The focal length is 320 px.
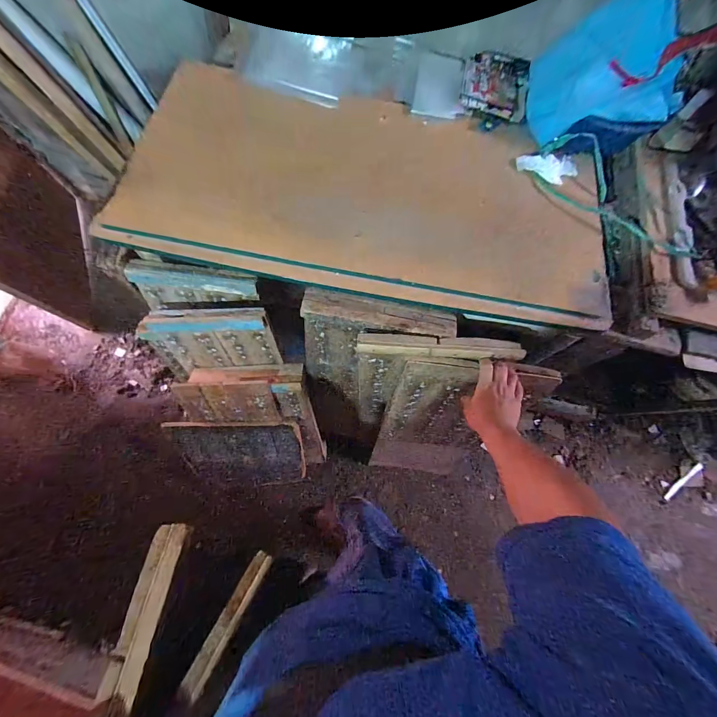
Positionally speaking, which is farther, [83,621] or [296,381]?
[83,621]

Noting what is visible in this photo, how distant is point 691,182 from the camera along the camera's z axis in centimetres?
71.3

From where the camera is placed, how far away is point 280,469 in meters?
1.133

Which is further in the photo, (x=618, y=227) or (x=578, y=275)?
(x=618, y=227)

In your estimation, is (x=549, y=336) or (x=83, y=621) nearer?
(x=549, y=336)

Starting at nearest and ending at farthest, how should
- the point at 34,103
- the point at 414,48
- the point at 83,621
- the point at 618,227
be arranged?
the point at 618,227, the point at 414,48, the point at 34,103, the point at 83,621

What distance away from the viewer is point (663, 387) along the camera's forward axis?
1.246 meters

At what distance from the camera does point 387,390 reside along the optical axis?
847mm

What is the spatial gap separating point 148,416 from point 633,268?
170.0 cm

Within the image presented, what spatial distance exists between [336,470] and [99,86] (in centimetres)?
157.3

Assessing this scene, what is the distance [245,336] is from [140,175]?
1.253 ft

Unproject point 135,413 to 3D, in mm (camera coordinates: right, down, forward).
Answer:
(-947, 232, 1373)

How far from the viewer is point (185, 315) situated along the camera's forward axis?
0.765m

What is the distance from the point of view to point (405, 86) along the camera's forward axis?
31.33 inches

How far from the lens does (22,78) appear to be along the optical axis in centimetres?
101.7

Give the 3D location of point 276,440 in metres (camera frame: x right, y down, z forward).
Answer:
(-0.261, 0.261, 1.035)

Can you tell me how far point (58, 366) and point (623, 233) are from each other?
6.846 feet

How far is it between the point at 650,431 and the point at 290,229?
1.589m

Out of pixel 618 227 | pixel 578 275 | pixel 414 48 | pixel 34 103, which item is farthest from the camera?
pixel 34 103

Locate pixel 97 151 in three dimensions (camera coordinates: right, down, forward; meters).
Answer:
(-0.958, -0.762, 1.190)

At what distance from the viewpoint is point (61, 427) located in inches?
52.82

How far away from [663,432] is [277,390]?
5.083 feet

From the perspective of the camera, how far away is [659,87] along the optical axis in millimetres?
653
